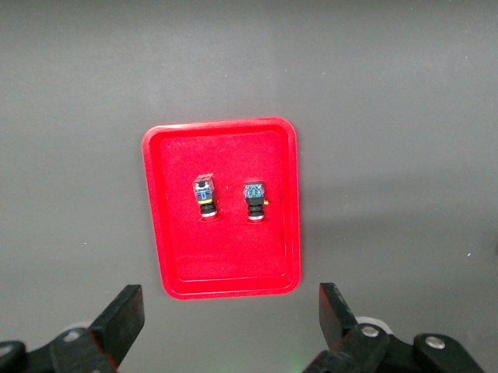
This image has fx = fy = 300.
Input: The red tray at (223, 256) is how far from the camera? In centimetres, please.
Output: It's about 58.9 centimetres away.
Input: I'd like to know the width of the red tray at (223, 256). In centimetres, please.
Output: Maybe 26.5 centimetres.
